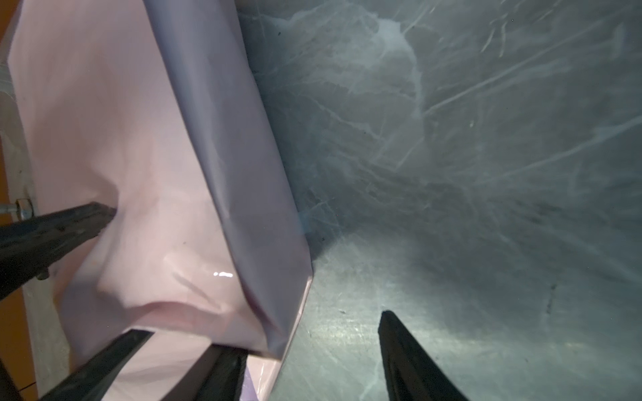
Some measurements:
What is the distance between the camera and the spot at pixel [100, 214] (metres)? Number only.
0.093
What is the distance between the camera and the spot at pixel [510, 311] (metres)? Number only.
0.100
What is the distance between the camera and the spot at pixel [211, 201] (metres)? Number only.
0.076
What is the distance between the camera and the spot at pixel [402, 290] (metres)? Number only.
0.120
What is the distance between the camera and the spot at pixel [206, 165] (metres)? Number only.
0.078
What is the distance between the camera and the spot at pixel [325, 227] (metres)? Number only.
0.138
